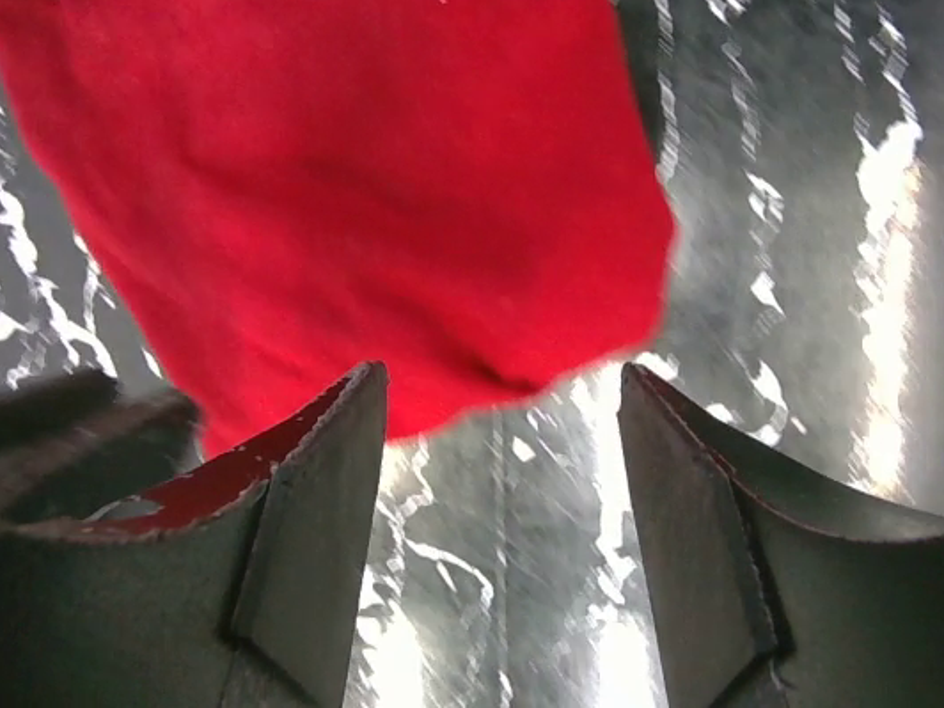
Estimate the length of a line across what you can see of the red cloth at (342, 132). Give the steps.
Real size ~ 18.9 cm
Edges: (37, 158), (633, 108)
Size in pixels = sqrt((633 - 37)**2 + (158 - 108)**2) = 598 px
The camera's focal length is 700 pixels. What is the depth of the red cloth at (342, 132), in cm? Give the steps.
Depth = focal length * real size / size in pixels = 700 * 18.9 / 598 = 22.1 cm
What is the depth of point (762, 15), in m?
0.211
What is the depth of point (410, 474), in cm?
26.4
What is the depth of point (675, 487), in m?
0.099
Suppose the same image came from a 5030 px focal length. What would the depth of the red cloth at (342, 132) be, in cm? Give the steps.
Depth = focal length * real size / size in pixels = 5030 * 18.9 / 598 = 159.0 cm
